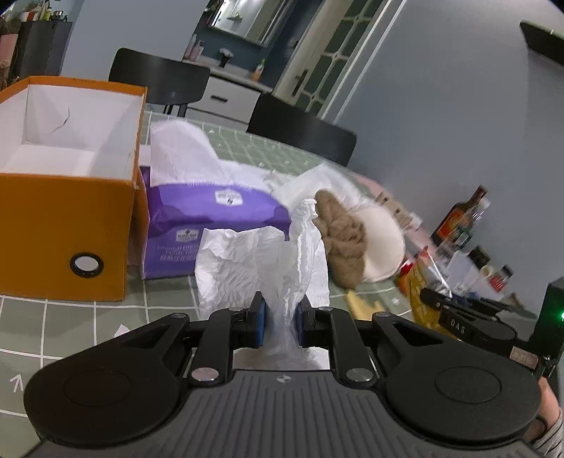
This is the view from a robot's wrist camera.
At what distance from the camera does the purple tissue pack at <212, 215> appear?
19.3 cm
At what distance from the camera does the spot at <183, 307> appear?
20.3 cm
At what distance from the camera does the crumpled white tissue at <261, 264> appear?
12.7 cm
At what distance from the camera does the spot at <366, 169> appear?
113.6 cm
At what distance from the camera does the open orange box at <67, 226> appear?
11.5 cm
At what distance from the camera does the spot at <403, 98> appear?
96.6 cm
